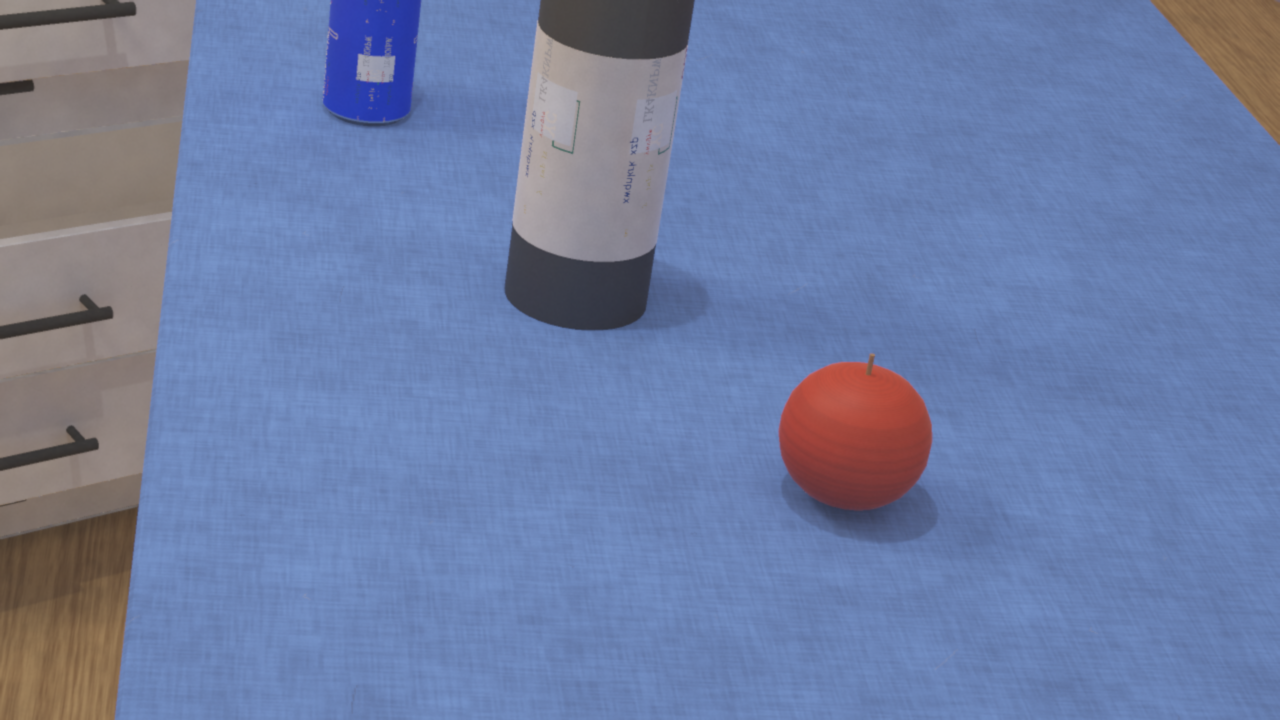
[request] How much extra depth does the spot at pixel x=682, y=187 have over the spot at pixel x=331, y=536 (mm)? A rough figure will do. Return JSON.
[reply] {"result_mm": 378}
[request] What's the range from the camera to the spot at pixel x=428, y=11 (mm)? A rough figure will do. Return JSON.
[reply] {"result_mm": 1580}
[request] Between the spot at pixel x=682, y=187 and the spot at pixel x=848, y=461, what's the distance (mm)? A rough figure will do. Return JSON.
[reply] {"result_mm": 373}
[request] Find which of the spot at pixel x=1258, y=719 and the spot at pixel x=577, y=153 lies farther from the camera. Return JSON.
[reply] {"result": "spot at pixel x=577, y=153"}
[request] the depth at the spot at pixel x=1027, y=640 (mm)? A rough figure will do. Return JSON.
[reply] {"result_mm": 1007}
